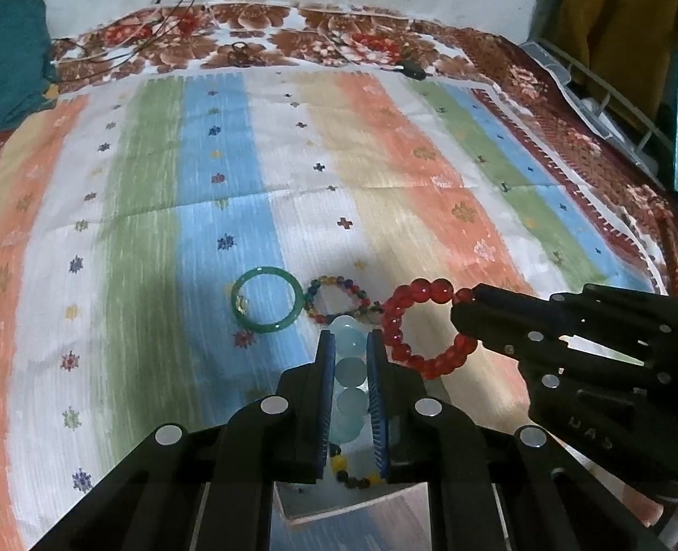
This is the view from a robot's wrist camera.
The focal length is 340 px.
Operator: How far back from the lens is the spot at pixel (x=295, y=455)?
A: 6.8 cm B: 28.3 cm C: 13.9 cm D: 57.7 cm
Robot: A: 6.8 cm
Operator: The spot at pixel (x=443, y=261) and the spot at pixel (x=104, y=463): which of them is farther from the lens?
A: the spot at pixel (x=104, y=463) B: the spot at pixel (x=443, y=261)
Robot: B: the spot at pixel (x=443, y=261)
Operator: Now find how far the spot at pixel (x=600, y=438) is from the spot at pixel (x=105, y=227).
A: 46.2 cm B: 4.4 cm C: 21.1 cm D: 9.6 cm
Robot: A: 46.2 cm
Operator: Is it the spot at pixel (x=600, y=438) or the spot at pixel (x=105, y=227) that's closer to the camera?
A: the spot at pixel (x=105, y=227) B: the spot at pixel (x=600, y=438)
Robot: B: the spot at pixel (x=600, y=438)
